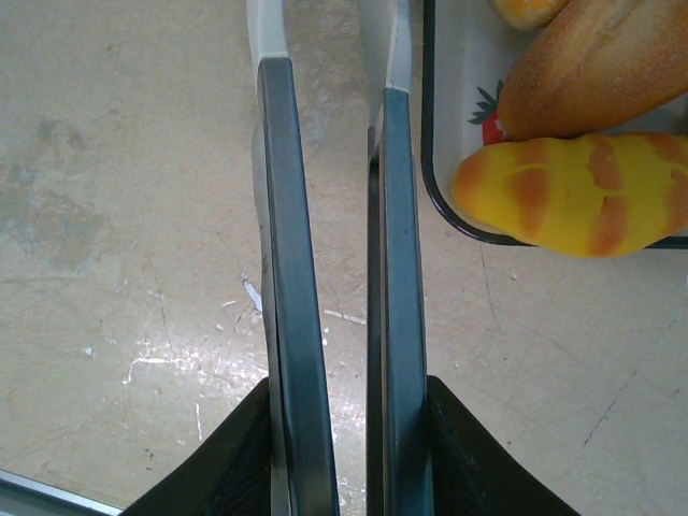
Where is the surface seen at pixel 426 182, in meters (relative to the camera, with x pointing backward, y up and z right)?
(-0.217, 0.038, 0.042)

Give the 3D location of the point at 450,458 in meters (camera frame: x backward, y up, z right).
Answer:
(-0.068, -0.033, 0.017)

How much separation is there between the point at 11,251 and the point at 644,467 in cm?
39.3

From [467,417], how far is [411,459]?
0.02 meters

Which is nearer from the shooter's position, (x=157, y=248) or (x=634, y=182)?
(x=634, y=182)

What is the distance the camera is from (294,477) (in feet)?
0.25

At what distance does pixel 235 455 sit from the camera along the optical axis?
0.06m

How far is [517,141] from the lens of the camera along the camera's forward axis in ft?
0.70

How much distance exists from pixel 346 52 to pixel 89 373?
0.795 feet

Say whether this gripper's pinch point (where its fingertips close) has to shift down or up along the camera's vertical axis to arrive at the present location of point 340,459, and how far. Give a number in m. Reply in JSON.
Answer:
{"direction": "down", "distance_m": 0.089}

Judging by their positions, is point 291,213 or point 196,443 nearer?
point 291,213

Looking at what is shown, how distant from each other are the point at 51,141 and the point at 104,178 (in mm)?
39

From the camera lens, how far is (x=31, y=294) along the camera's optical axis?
252 mm

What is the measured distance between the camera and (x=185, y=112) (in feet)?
0.78

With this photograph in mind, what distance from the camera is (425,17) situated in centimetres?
21.5

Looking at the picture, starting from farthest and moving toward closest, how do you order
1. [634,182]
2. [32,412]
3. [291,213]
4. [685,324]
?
[32,412] > [685,324] > [634,182] > [291,213]

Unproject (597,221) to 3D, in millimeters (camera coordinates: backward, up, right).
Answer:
(-182, 15, 110)

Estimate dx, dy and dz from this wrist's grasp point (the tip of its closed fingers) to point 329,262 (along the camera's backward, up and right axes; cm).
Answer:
(-14.5, 2.8, -1.0)

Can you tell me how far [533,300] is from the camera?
0.773 feet

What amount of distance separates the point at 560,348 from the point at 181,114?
253 millimetres

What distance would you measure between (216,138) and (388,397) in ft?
0.66

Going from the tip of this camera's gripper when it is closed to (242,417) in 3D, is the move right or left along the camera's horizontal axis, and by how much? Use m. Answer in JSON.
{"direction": "left", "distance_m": 0.019}

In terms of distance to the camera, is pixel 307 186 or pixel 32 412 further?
pixel 32 412

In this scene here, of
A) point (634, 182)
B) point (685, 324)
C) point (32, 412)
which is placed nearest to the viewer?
point (634, 182)

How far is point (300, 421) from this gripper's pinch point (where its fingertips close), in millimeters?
21

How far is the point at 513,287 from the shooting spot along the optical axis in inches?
9.28

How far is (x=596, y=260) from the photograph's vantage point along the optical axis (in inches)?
9.13
